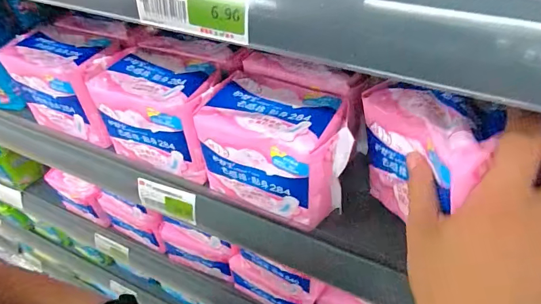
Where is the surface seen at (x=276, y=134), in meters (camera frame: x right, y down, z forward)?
(0.005, -0.014, 0.308)

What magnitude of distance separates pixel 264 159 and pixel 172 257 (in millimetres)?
359

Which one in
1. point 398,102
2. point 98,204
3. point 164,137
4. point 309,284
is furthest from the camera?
point 98,204

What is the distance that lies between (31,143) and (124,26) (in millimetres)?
206

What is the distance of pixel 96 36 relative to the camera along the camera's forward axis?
454 mm

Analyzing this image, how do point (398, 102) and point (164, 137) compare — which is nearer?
point (398, 102)

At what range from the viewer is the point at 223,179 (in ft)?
1.212

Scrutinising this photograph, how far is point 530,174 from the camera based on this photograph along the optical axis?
21.9 centimetres

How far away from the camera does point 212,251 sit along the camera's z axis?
1.771ft

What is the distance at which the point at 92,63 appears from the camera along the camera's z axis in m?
0.407

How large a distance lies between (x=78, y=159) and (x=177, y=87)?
0.198 m

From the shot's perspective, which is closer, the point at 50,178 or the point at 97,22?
the point at 97,22

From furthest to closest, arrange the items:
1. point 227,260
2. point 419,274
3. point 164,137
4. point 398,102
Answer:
point 227,260, point 164,137, point 398,102, point 419,274

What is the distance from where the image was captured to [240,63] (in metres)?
0.394

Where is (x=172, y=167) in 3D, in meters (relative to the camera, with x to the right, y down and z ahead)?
(-0.106, 0.016, 0.405)

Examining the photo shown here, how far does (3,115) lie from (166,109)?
0.308 m

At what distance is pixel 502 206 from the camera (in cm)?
22.8

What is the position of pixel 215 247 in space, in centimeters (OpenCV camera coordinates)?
(-7.8, 13.5, 53.1)

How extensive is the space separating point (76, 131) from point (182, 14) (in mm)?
299

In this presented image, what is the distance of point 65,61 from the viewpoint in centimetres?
40.7

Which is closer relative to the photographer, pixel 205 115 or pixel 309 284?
pixel 205 115

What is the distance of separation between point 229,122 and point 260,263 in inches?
8.70

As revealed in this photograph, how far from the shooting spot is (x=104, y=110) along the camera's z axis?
388 millimetres
